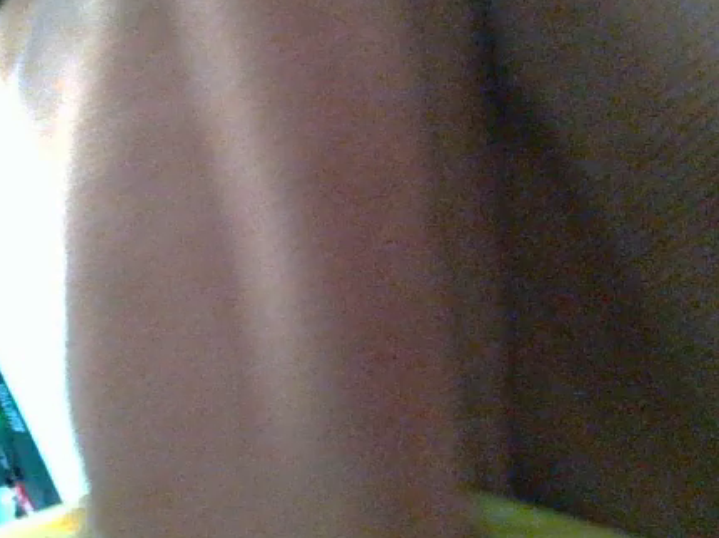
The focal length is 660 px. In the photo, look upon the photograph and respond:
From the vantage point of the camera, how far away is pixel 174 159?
0.252 ft

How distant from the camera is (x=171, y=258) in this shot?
7.6 centimetres

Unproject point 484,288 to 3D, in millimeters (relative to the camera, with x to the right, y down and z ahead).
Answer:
(16, 3, 90)

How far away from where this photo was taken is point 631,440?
0.085 metres

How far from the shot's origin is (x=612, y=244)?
8.0 cm

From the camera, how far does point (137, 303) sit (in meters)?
0.075

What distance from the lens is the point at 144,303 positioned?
0.247 ft

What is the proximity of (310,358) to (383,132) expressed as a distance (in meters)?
0.027

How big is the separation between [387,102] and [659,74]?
28 mm

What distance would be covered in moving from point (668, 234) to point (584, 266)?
0.011 m

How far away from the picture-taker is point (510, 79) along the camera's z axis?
8.2 cm

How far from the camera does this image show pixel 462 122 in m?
0.086

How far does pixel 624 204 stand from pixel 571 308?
0.015m

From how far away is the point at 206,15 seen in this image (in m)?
0.075

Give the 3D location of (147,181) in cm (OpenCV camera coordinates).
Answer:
(-2.5, -1.1, 7.7)

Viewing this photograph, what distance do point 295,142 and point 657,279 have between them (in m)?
0.044

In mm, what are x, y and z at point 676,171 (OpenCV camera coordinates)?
(33, -10, 72)

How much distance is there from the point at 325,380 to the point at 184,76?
0.129 ft
